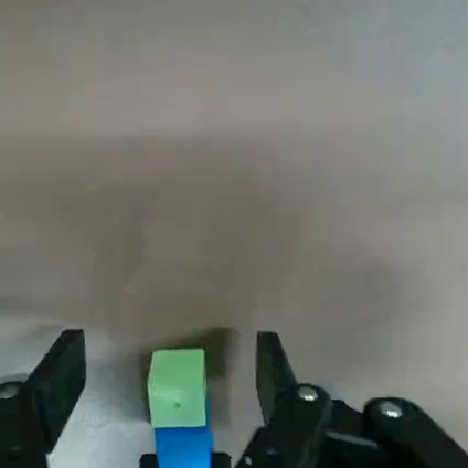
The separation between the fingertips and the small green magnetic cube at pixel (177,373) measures 1.1 cm.
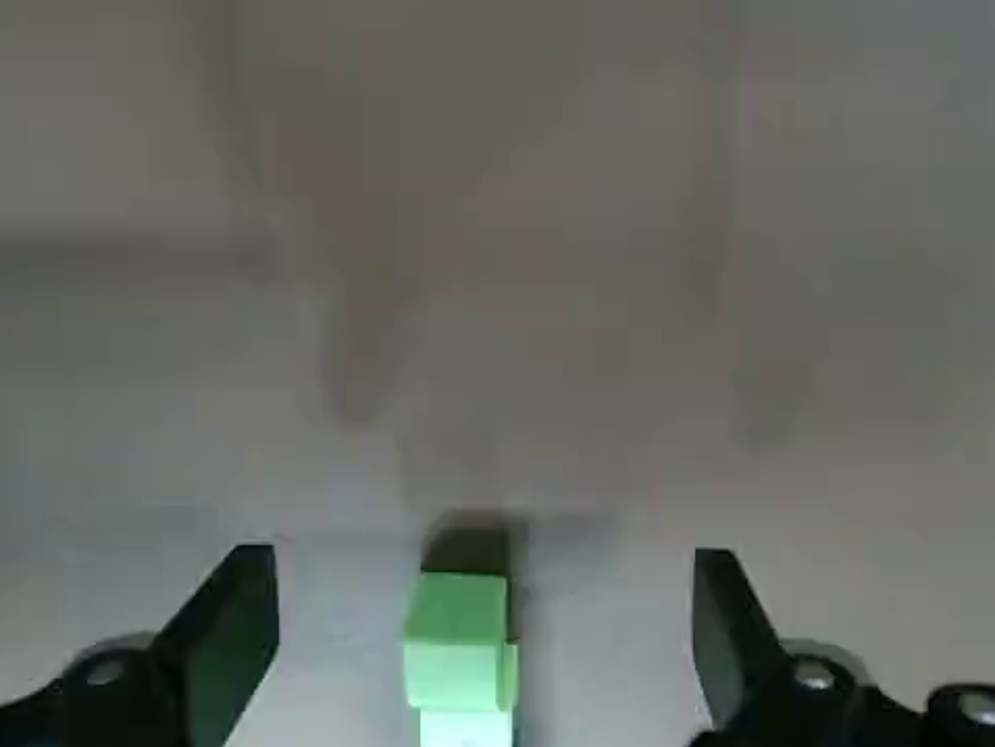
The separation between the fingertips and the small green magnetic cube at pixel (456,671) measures 2.3 cm.
